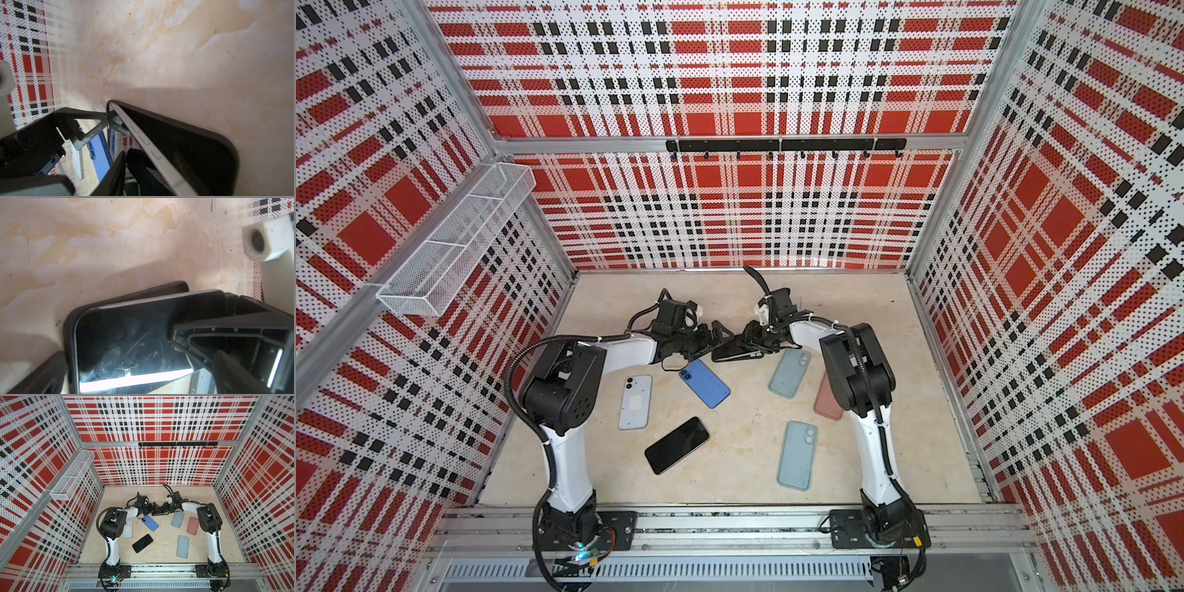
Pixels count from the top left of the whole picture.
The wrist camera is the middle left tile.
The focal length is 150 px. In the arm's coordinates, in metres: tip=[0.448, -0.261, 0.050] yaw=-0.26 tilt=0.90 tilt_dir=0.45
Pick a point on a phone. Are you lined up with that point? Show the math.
Phone: at (126, 346)
Spot straight below the gripper: (116, 351)
Offset right in the image ≈ 0.008 m
Offset up in the image ≈ 0.002 m
Image right, in the arm's axes = (cos(yaw), sin(yaw)) = (cos(-0.26), sin(-0.26)) = (0.966, -0.257)
Image up, in the arm's axes = (-sin(yaw), cos(yaw)) = (0.257, 0.966)
Move = offset right * image right + offset up * image up = 0.008 * (0.966, -0.257) + 0.002 * (0.257, 0.966) = (0.008, 0.000) m
New position = tip + move = (0.448, -0.261) + (0.008, 0.000) = (0.456, -0.261) m
Length of the move = sqrt(0.008^2 + 0.000^2) = 0.008 m
Lined up (within 0.02 m)? 0.008 < 0.02, so yes
